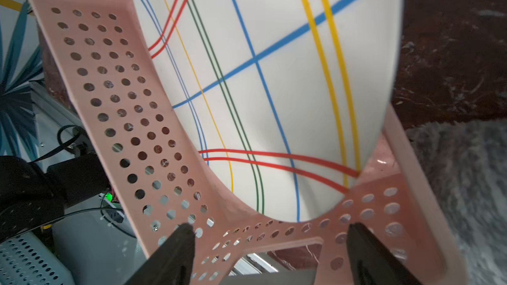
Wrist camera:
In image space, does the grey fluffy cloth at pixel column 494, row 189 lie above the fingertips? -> yes
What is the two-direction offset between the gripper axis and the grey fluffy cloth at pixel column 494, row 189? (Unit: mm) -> right by 97, up by 19
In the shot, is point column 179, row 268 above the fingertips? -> no
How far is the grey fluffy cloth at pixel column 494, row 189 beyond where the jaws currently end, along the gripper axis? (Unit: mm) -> 6
